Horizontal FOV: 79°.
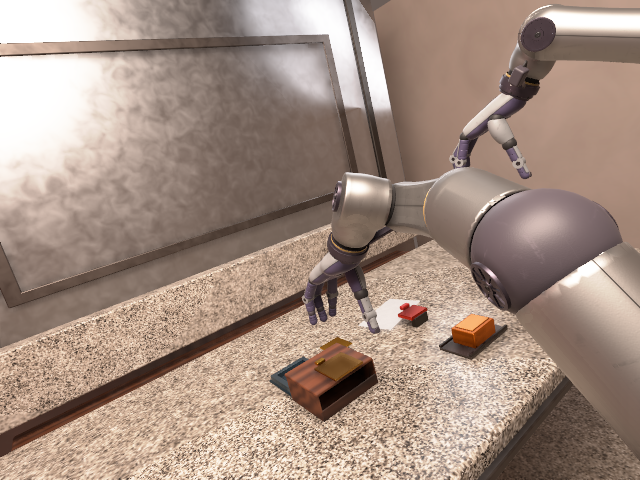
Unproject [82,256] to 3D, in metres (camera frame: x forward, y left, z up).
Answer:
(1.440, 0.884, -0.061)

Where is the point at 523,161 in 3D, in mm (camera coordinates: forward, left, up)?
(687, -362, 139)

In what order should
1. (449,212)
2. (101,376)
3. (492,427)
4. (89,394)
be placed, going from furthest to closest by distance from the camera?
(89,394) > (101,376) > (492,427) > (449,212)

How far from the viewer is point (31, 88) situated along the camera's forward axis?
133.5 centimetres

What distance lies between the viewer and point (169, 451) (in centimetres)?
92.3

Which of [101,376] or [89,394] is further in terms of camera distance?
[89,394]

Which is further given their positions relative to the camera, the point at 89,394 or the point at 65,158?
the point at 89,394

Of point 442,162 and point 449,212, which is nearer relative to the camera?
point 449,212

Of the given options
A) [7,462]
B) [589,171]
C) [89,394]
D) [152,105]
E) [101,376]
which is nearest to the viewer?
[7,462]

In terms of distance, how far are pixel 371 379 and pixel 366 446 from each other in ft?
0.655

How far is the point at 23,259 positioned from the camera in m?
1.339

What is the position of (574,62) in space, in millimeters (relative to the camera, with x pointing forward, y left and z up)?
(2027, -1333, 930)

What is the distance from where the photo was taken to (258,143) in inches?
72.54

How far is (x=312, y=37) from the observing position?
1.973 metres

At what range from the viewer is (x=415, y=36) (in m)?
2.698

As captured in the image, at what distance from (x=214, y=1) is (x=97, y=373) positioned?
1578mm

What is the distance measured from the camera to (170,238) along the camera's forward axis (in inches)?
63.87

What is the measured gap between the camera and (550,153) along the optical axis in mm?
2255

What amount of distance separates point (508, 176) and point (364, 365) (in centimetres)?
198.8

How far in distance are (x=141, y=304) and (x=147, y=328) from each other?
0.093m

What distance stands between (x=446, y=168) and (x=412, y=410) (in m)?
2.289

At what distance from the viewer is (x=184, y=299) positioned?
58.93 inches

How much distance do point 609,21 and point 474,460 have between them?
0.724 m
